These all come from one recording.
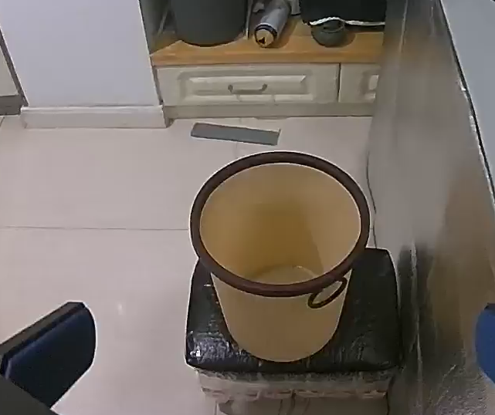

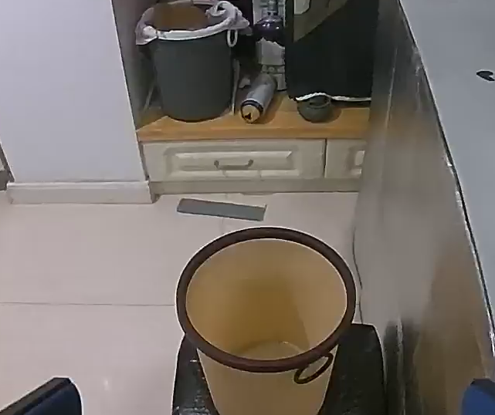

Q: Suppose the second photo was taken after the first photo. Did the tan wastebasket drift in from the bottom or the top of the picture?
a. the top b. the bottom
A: a
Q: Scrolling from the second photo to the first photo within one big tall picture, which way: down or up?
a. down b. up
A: a
